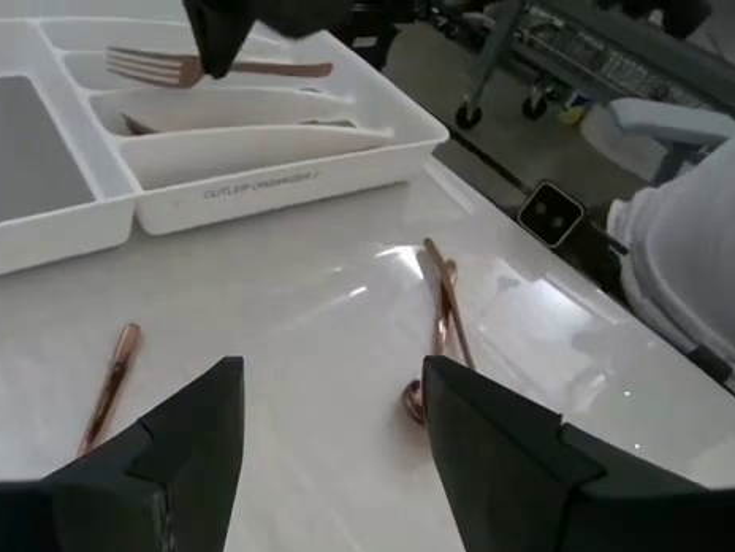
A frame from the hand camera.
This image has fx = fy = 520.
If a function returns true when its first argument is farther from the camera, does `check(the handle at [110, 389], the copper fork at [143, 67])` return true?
no
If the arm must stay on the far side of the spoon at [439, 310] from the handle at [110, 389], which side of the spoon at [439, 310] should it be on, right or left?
right
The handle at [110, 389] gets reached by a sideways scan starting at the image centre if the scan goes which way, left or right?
left
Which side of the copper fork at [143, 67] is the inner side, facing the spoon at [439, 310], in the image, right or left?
right
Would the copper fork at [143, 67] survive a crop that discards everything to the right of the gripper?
yes
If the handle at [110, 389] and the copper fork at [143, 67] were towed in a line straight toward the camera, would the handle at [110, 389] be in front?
yes
